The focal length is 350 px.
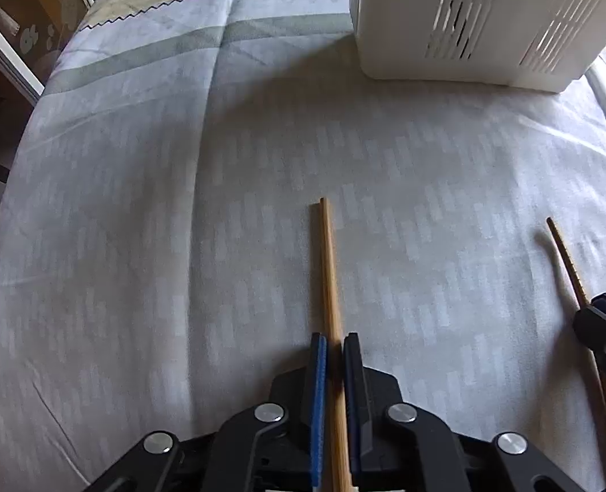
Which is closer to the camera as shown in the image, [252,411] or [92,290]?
[252,411]

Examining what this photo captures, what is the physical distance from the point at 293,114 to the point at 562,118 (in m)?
0.151

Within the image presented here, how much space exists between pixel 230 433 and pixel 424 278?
93 mm

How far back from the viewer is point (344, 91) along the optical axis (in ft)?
0.530

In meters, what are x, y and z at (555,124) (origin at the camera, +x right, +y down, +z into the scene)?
(0.137, -0.069, 0.150)

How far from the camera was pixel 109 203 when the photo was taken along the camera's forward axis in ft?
0.503

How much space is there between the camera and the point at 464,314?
126mm

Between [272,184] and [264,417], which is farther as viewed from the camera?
[272,184]

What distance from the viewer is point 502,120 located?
15.1 cm

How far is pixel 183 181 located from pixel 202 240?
31 millimetres

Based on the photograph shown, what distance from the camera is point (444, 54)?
141 millimetres

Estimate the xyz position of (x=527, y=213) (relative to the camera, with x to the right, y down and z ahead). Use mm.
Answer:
(101, -16, 136)

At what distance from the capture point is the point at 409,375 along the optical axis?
12.1 cm

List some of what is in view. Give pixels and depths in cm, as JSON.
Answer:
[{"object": "pale bamboo chopstick", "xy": [331, 278], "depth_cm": 13.2}, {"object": "brown chopstick", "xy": [568, 261], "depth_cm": 12.4}, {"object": "light patterned tablecloth", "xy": [165, 227], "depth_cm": 14.7}]

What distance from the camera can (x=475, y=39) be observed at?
0.417 feet

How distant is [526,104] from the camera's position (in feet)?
0.505

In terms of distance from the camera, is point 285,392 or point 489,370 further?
point 489,370

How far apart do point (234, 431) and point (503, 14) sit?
0.587 feet
